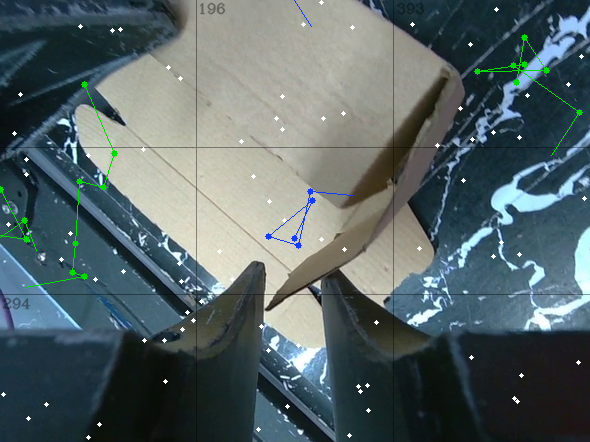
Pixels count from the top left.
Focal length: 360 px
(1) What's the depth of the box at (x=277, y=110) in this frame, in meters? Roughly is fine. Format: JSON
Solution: {"value_m": 0.11}
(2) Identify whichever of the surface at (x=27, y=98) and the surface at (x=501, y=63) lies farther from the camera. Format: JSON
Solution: {"value": "surface at (x=501, y=63)"}
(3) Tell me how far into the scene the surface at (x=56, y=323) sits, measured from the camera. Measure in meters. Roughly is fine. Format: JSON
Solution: {"value_m": 0.39}
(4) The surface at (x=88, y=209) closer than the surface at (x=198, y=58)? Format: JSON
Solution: {"value": false}
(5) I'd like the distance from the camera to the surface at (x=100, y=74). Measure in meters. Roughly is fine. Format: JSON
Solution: {"value_m": 0.12}
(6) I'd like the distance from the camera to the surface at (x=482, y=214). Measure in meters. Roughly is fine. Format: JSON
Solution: {"value_m": 0.18}
